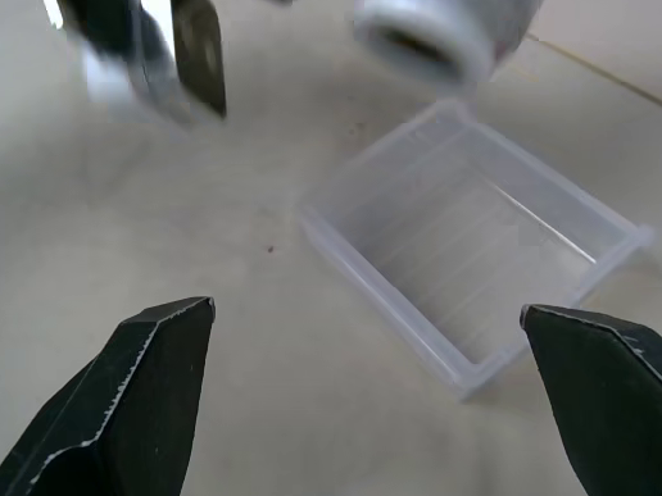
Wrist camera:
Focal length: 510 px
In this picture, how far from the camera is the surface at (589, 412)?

about 3.1 inches

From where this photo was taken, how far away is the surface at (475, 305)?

about 8.6 inches

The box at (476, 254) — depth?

about 9.3 inches

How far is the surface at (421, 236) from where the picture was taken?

about 9.6 inches

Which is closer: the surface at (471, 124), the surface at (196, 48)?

the surface at (196, 48)

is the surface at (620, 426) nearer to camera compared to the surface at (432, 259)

yes

